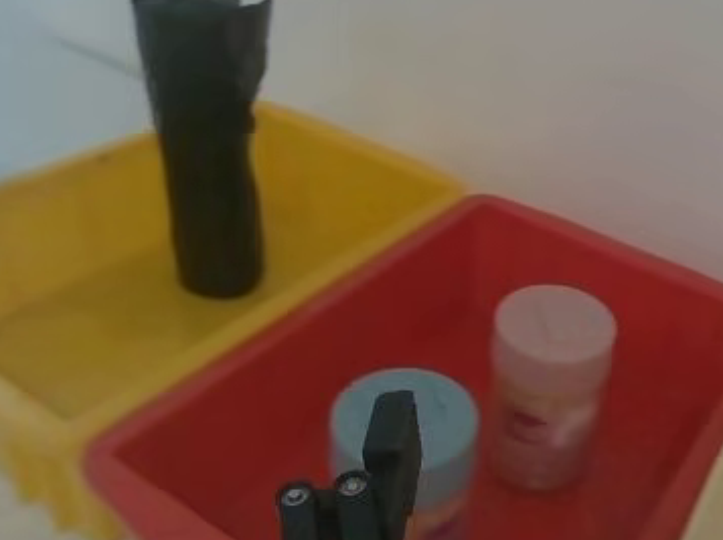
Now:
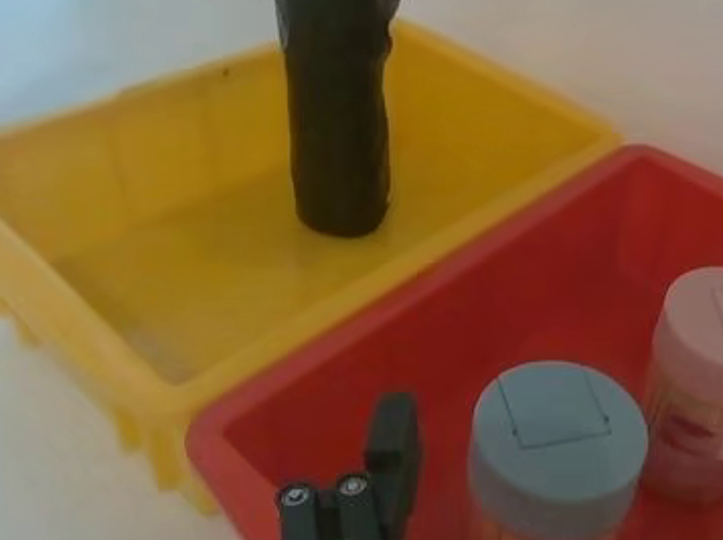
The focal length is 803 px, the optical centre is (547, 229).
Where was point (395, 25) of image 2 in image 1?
[259, 106]
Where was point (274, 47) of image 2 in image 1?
[148, 132]
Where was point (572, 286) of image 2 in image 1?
[431, 321]
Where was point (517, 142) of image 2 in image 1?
[377, 201]
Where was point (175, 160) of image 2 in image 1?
[58, 241]
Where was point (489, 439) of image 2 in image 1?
[345, 431]
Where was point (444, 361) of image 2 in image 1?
[316, 390]
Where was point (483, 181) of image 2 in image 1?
[350, 239]
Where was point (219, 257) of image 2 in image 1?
[105, 325]
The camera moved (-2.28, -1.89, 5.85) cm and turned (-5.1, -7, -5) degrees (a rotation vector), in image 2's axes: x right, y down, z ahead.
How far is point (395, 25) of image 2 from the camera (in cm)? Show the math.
Match in image 1: (259, 106)
Lens distortion: small
Corrected for the turn = (259, 106) rotated by (5.1, 7, 5) degrees = (376, 17)
Shift in x = 376 − 395 = -19 px
Pixels from centre = 376 − 547 = -171 px
Depth = (focal length × move right − pixels from centre × move ahead) / shift = (803 × (-2.28) − (-171) × 5.85) / (-19) = (-1830.84 − (-1000.35)) / (-19) = -830.49 / (-19) = 43.7 cm
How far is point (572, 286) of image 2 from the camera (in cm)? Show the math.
Match in image 1: (431, 321)
Lens distortion: small
Corrected for the turn = (431, 321) rotated by (5.1, 7, 5) degrees = (526, 243)
Shift in x = 526 − 572 = -46 px
Pixels from centre = 526 − 547 = -21 px
Depth = (focal length × move right − pixels from centre × move ahead) / shift = (803 × (-2.28) − (-21) × 5.85) / (-46) = (-1830.84 − (-122.85)) / (-46) = -1707.99 / (-46) = 37.1 cm
